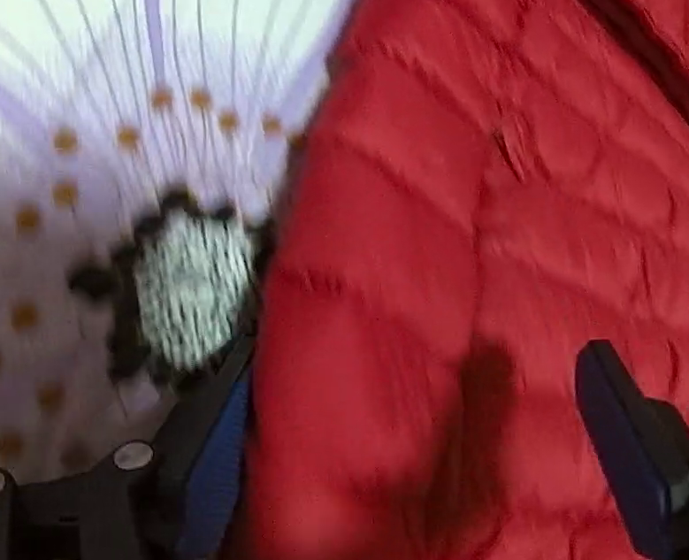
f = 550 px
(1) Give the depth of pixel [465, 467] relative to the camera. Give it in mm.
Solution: 124 millimeters
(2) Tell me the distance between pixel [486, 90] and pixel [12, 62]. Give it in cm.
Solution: 13.3 centimeters
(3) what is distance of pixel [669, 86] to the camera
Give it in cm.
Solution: 22.4 centimeters
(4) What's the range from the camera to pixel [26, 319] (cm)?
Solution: 9.3 centimeters
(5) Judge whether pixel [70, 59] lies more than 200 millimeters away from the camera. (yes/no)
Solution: No
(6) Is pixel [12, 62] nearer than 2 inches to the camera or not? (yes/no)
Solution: No
